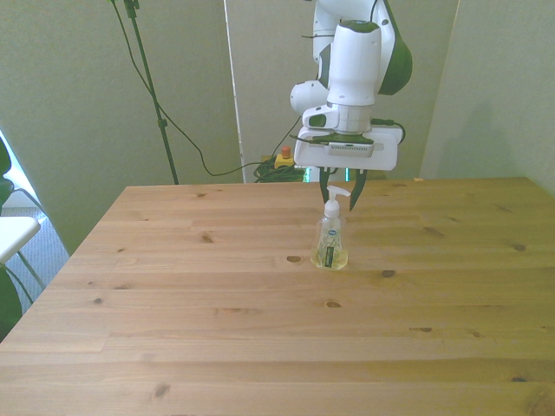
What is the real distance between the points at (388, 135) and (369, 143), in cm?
3.6
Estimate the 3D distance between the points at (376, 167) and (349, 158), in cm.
5.7
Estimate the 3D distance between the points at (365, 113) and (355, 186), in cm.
15.1
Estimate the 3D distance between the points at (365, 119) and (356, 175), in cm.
11.8
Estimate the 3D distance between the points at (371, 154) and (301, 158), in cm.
13.3
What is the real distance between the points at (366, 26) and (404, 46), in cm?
13.4
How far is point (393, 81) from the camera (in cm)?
64.9
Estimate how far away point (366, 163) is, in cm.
65.7
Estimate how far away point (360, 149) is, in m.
0.65
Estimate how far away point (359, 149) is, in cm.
64.7
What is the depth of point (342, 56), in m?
0.56
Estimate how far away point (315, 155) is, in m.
0.66
